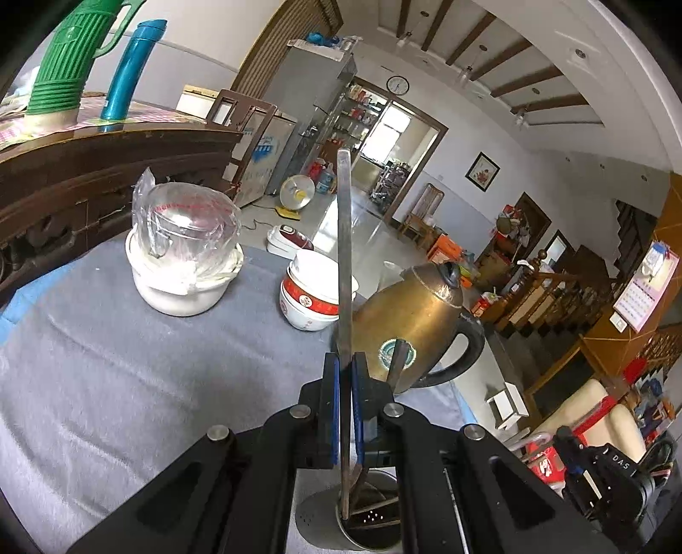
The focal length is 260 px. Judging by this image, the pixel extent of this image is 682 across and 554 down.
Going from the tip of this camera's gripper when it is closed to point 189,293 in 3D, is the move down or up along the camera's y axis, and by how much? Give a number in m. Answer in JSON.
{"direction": "up", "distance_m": 0.033}

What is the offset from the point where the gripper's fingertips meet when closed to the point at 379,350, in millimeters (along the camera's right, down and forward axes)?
(54, 46, 223)

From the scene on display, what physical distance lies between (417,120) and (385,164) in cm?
101.5

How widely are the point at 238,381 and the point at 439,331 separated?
27.7 centimetres

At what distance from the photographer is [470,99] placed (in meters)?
2.971

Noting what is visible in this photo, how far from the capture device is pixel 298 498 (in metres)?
0.219

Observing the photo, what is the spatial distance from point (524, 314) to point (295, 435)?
3351 millimetres

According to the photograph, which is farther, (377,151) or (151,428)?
(377,151)

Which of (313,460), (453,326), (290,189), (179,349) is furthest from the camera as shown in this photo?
(290,189)

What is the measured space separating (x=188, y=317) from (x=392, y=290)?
0.299 metres

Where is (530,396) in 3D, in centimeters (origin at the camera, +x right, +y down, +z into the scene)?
(157.8, 86.8, 163.1)

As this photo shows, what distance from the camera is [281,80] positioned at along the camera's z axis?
196.9 cm

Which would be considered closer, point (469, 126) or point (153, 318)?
point (153, 318)

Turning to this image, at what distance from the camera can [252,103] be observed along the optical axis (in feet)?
3.496

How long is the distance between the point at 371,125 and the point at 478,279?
3.239 meters

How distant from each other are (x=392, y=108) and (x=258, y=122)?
137.24 inches

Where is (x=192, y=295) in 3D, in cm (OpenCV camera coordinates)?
(-18.5, 0.3, 29.2)

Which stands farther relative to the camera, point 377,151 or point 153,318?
point 377,151

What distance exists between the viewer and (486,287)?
4.097 m

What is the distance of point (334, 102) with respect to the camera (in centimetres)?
265.6

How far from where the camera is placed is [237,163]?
1.192 meters

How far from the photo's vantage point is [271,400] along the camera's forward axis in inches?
12.17

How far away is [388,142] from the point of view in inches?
153.85

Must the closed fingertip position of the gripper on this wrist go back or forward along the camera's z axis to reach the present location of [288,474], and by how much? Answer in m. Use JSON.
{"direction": "back", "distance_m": 0.076}

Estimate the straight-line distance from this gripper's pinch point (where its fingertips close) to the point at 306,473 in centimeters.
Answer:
21.6

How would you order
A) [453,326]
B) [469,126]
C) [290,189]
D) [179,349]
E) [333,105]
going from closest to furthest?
[179,349], [453,326], [290,189], [333,105], [469,126]

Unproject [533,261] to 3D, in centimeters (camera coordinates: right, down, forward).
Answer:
(220.5, -36.2, 238.7)
